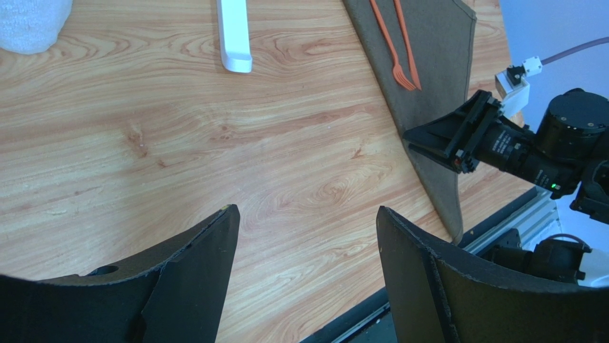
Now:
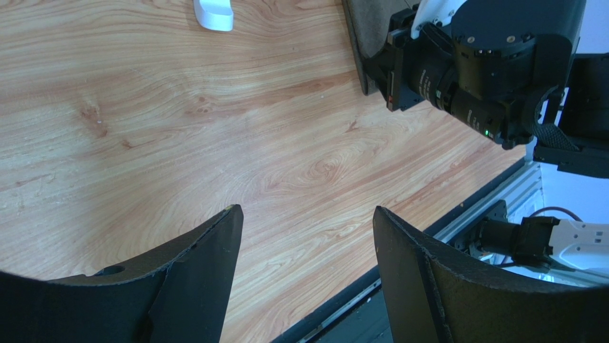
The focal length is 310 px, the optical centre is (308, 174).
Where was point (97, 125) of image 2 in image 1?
[139, 147]
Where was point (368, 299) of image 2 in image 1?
[377, 320]
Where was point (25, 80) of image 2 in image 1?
[90, 112]
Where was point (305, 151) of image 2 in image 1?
[314, 174]
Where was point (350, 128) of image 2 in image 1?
[355, 155]
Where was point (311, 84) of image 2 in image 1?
[319, 116]
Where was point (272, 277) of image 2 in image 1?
[283, 290]
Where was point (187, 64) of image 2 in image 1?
[213, 100]
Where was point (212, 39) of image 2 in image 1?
[234, 79]
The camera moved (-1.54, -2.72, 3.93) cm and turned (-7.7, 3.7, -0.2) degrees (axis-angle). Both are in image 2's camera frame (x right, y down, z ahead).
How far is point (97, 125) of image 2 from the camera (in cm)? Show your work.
Match in image 1: (139, 147)
Lens distortion: small
Corrected for the turn = (139, 147) rotated by (7.7, -3.7, 0.2) degrees = (108, 102)
Disparity in y = 102 - 125 = -23 px
Pixels from centre = 102 - 174 = -72 px
Depth = (focal length · move down - pixels from centre · move ahead) / disparity = (310 · (-2.72) - (-72) · 3.93) / (-23) = (-843.2 - (-282.96)) / (-23) = -560.24 / (-23) = 24.4 cm
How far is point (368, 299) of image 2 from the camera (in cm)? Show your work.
Match in image 1: (377, 320)
Lens distortion: small
Corrected for the turn = (377, 320) rotated by (7.7, -3.7, 0.2) degrees = (353, 271)
Disparity in y = 271 - 299 = -28 px
Pixels from centre = 271 - 174 = 97 px
Depth = (focal length · move down - pixels from centre · move ahead) / disparity = (310 · (-2.72) - 97 · 3.93) / (-28) = (-843.2 - 381.21) / (-28) = -1224.41 / (-28) = 43.7 cm
